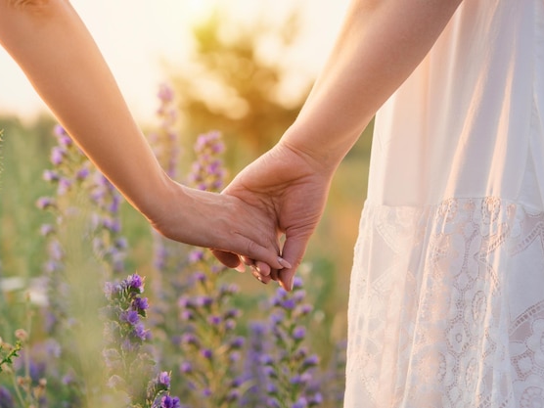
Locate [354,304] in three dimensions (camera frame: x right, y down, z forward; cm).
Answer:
(16, 20, 158)

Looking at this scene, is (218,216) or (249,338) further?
(249,338)

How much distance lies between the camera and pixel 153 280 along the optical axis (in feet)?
11.6

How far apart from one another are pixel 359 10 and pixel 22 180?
2.30 m

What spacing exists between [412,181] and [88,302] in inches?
24.7

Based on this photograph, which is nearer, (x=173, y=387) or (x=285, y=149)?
(x=285, y=149)

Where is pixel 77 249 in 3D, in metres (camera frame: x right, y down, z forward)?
(-0.41, 0.10, 1.67)

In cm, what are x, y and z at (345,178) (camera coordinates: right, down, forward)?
(83, -29, 895)

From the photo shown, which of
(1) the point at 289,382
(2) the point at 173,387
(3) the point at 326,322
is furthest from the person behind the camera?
(3) the point at 326,322

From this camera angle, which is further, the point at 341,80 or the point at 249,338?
the point at 249,338

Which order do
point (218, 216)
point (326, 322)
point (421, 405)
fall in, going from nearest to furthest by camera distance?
1. point (421, 405)
2. point (218, 216)
3. point (326, 322)

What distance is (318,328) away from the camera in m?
3.13

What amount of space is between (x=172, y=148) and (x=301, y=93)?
14.3 m

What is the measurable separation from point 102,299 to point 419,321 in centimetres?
56

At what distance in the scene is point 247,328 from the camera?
3506mm

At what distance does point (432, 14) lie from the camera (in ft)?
4.05

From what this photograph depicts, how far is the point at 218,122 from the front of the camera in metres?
19.4

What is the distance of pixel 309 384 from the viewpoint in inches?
107

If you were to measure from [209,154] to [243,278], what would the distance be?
248 centimetres

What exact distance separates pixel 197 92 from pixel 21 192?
52.4 feet

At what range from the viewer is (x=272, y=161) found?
1.56 metres

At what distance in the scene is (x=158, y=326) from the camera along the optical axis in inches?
117

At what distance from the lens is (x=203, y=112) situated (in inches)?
754
